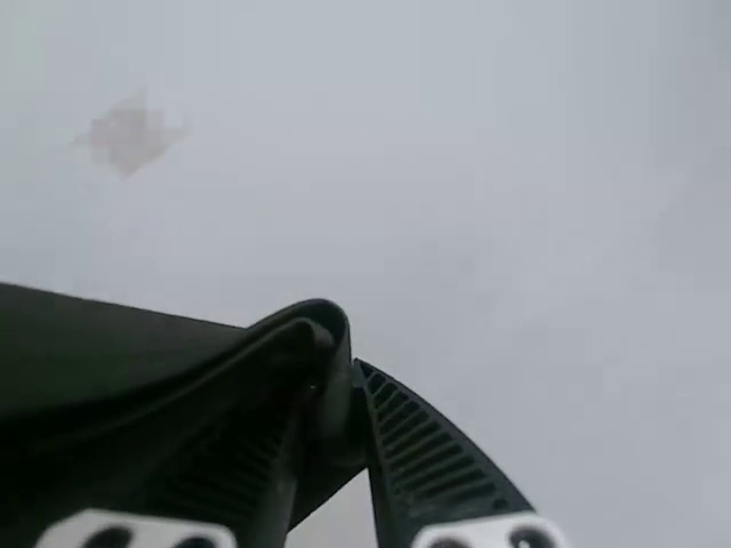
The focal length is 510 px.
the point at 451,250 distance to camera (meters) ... 0.45
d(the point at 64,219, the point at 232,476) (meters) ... 0.49
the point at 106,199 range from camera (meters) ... 0.49
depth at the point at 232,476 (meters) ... 0.09
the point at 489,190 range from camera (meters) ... 0.45
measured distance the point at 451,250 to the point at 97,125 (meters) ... 0.36
